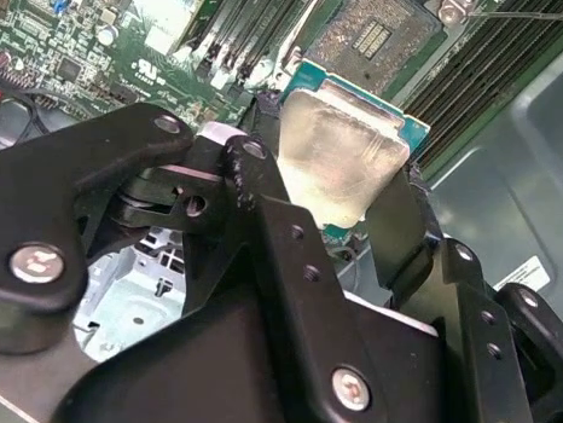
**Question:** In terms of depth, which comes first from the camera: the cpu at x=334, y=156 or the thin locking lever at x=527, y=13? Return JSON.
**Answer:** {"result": "cpu"}

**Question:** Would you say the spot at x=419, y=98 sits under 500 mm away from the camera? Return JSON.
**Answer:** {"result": true}

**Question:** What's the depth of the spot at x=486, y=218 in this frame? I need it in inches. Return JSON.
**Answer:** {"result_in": 9.9}

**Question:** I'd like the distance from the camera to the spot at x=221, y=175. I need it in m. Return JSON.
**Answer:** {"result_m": 0.110}

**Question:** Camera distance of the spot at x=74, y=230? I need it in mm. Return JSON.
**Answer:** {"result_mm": 70}

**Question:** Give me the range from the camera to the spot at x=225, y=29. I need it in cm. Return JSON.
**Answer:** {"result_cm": 25.2}

